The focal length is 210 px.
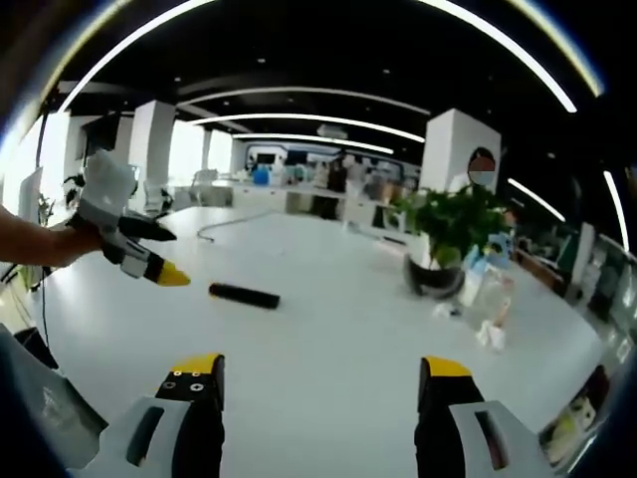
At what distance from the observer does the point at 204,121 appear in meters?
4.139

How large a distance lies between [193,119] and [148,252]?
19.824 feet

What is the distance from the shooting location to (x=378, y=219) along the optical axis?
2798 millimetres

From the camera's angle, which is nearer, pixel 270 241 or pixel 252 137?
pixel 270 241

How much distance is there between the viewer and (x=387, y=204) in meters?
2.903

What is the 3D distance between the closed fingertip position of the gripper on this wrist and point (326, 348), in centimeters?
19.6

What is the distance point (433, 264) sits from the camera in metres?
0.544

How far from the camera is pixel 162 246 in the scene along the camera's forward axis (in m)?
0.552

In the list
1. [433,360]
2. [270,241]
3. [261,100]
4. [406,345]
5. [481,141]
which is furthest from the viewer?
[261,100]

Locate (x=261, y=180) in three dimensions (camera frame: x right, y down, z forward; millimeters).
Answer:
(-1014, -1327, 3360)

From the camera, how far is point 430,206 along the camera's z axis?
0.515 metres

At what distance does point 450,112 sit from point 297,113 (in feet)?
11.657

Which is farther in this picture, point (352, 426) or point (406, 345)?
point (406, 345)

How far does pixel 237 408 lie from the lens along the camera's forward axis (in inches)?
7.20

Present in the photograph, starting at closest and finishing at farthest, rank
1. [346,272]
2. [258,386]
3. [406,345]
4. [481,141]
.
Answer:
[258,386] → [406,345] → [346,272] → [481,141]

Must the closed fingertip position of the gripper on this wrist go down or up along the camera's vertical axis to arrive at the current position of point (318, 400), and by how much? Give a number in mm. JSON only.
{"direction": "down", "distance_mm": 119}

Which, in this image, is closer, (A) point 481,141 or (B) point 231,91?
(A) point 481,141

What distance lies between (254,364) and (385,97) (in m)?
4.038

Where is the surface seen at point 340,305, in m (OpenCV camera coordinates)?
(0.042, 0.096, 0.418)

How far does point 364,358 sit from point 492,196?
50.7cm

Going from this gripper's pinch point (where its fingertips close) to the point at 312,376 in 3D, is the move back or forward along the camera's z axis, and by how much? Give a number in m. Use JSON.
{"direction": "forward", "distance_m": 0.121}

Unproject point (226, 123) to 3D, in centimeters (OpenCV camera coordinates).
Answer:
(-271.0, -387.4, 475.3)

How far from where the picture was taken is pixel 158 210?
260.9 cm

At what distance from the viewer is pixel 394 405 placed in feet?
0.686

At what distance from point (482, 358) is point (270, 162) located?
603.2 cm

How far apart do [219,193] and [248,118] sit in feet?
10.587

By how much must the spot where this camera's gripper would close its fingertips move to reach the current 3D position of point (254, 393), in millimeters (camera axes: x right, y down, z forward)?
(-91, 110, 81)
